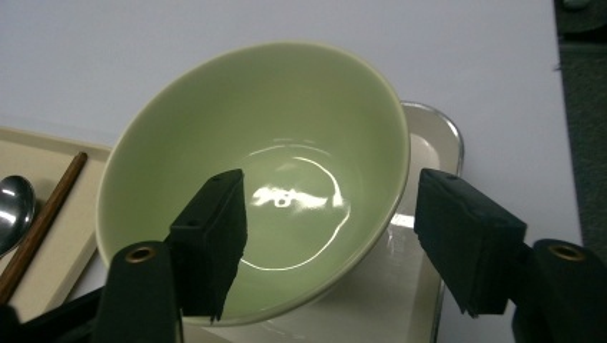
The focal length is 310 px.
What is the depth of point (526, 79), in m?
0.186
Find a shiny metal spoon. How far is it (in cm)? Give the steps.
Position in the image: (17, 196)
Edge pixels: (17, 176), (17, 243)
Size in pixels = 243 - 176 = 67 px
Physical size ≈ 4.4 cm
Distance from the camera = focal length · physical size / size in pixels = 310 · 4.4 / 67 = 20.4 cm
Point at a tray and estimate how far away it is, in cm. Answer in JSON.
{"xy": [36, 155], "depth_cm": 24.3}
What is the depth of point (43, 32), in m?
0.351
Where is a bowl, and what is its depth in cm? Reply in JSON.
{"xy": [284, 112], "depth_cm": 16.7}
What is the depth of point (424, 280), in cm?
13.9
